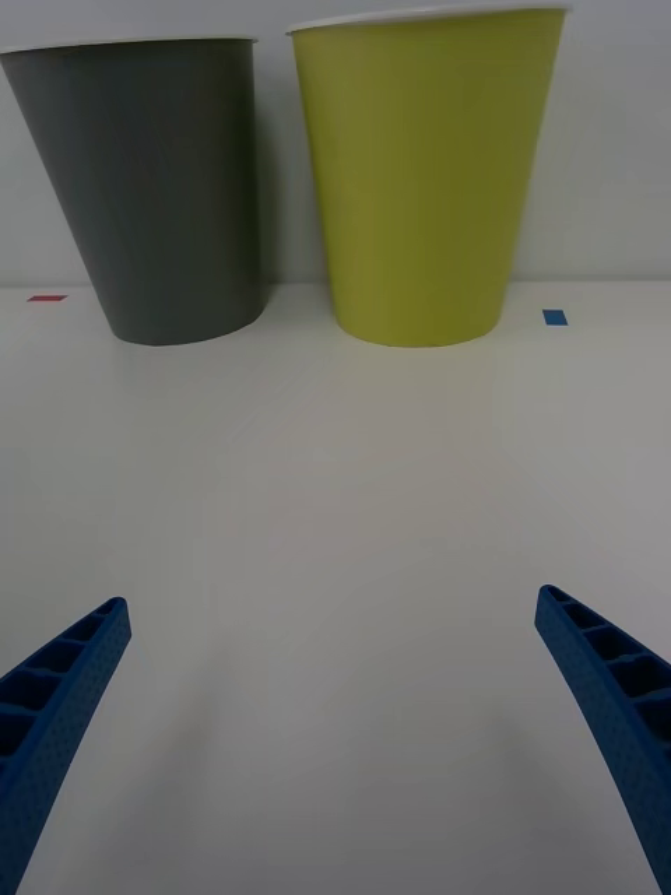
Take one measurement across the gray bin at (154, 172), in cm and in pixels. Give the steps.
Real size ≈ 23.1 cm
Edge pixels: (126, 43), (138, 342)
Apparent size = √((138 − 126)² + (342 − 43)²) = 299 px
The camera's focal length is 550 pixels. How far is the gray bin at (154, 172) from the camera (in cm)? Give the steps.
Distance = focal length × real size ÷ apparent size = 550 × 23.1 ÷ 299 = 42.5 cm
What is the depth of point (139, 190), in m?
0.426
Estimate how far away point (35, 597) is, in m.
0.266
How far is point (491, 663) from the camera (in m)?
0.223
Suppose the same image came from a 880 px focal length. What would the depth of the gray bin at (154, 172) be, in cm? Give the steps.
Distance = focal length × real size ÷ apparent size = 880 × 23.1 ÷ 299 = 68.0 cm
